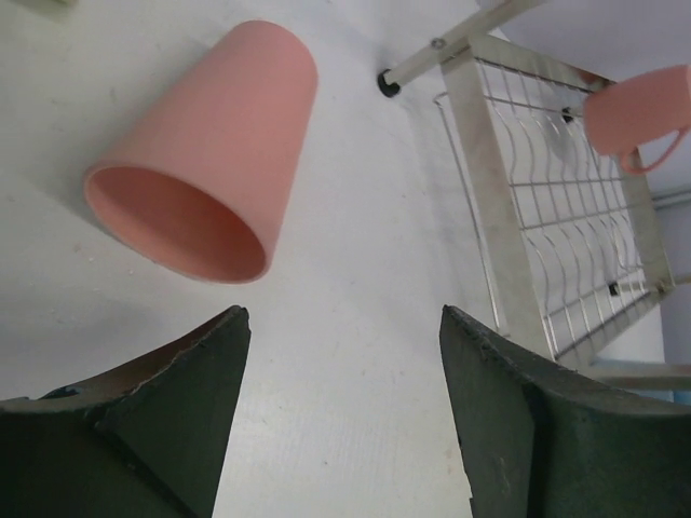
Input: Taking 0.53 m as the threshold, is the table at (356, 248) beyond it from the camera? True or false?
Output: False.
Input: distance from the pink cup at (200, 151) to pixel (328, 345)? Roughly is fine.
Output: 0.16 m or so.
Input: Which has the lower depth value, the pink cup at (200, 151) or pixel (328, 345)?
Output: The pink cup at (200, 151), I think.
